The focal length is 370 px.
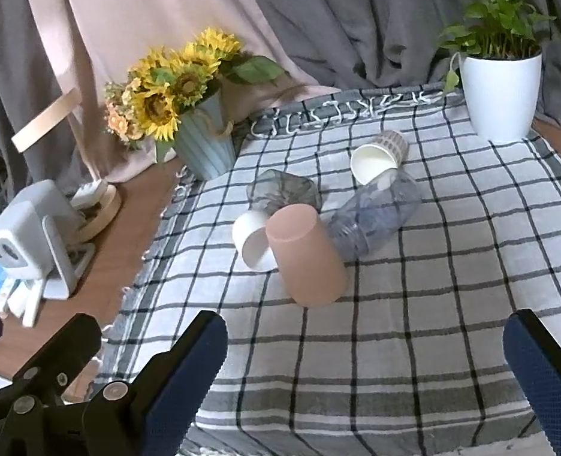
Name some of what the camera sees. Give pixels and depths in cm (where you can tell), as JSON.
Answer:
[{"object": "sunflower vase", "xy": [201, 141], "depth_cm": 66.5}, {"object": "grey glass", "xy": [281, 188]}, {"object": "paper cup", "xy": [379, 158], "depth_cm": 50.4}, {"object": "white plant pot", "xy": [502, 96], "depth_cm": 45.5}, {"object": "pink cup", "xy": [305, 254], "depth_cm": 37.4}, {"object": "white projector", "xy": [26, 234]}]

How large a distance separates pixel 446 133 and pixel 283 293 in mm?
401

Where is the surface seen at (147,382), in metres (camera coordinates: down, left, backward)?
(0.040, 0.037, -0.087)

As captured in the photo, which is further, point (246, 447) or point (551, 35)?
point (551, 35)

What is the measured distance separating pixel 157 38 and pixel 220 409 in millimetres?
682

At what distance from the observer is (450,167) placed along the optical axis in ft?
1.693

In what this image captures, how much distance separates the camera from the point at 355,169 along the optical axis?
1.769 ft

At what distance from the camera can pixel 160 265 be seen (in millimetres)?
582

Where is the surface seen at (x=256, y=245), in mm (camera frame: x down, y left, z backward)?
(22, 31, -472)

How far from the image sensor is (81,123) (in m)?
0.815

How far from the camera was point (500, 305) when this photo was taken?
329mm

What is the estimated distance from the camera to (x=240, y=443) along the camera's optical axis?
365 mm

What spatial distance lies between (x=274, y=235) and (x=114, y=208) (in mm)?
552

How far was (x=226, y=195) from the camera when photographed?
0.666 meters

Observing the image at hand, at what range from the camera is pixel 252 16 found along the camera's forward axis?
26.38 inches

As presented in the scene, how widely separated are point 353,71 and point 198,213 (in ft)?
1.326

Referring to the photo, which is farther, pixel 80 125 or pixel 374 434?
pixel 80 125

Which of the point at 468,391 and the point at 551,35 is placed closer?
the point at 468,391
